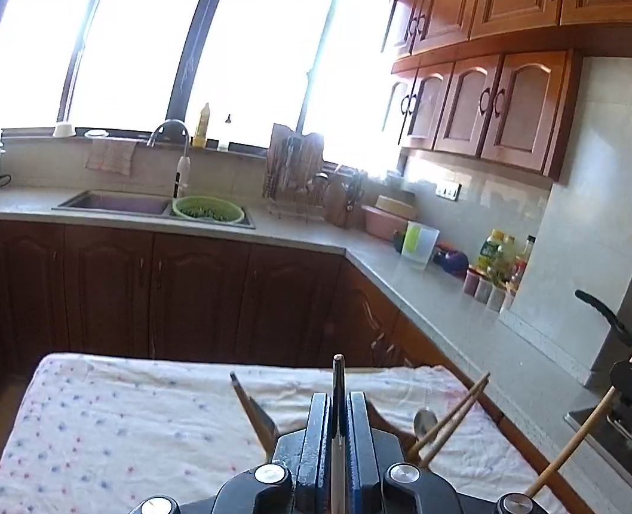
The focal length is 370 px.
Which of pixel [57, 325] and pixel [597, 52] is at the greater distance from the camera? pixel [57, 325]
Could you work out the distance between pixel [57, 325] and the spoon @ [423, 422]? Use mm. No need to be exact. 1416 mm
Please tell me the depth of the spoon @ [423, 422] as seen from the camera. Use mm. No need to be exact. 304 mm
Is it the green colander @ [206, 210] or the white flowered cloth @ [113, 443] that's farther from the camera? the green colander
